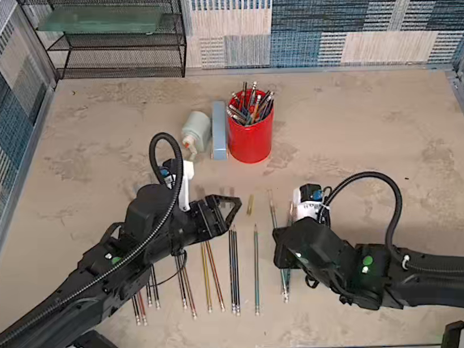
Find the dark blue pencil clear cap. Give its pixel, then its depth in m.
(232, 245), 0.906 m
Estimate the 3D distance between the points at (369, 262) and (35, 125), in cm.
96.0
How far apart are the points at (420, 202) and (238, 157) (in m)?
0.430
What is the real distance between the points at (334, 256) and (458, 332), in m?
0.247
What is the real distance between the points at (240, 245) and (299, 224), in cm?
28.5
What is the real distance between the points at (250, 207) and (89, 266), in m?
0.452
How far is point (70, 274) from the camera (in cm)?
56.3
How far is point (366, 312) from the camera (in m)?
0.826
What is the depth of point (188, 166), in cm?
75.8
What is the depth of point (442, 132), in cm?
109.7
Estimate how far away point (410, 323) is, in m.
0.815
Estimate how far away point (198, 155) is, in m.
1.045
